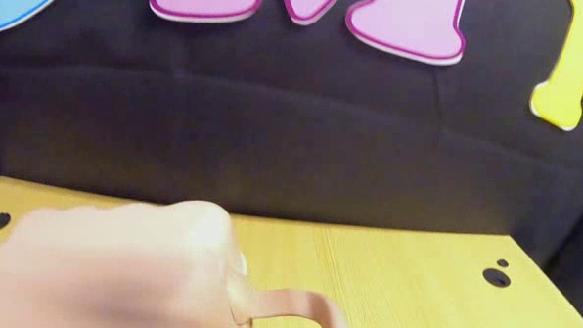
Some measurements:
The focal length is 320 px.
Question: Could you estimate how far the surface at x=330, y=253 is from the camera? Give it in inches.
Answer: 17.3 inches

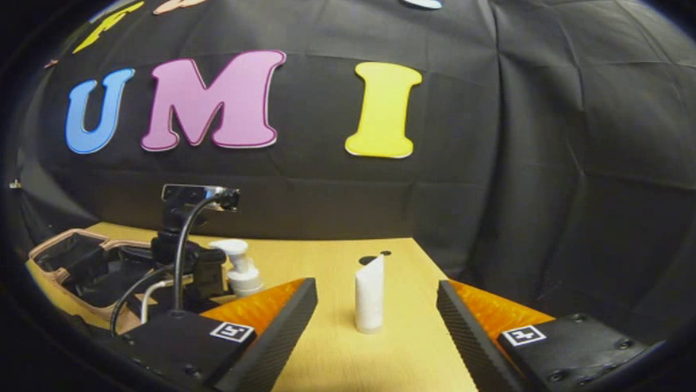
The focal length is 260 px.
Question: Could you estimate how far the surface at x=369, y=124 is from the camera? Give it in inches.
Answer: 22.4 inches

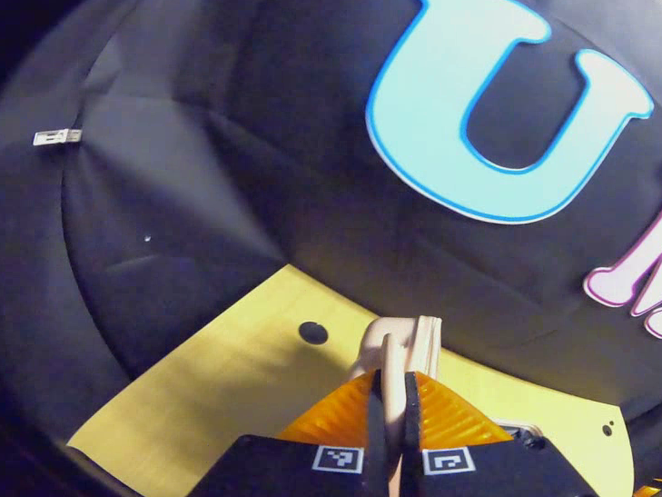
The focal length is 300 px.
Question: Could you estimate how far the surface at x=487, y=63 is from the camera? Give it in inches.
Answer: 8.8 inches

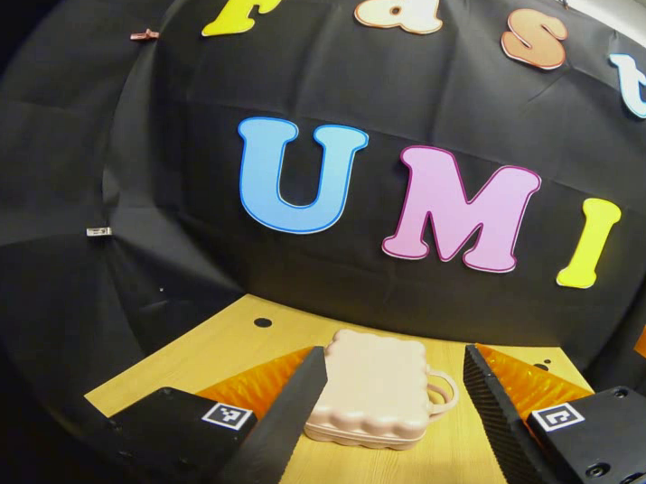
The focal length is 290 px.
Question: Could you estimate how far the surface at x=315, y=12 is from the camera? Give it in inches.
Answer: 22.2 inches

